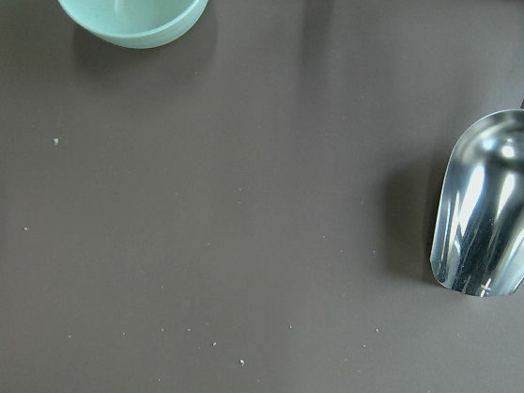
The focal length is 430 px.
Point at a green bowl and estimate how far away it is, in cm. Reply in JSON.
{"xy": [129, 16], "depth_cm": 39.7}
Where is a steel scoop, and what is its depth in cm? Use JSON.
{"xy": [510, 182], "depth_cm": 34.0}
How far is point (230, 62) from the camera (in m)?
0.395
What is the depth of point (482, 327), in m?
0.349
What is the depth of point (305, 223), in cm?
36.9
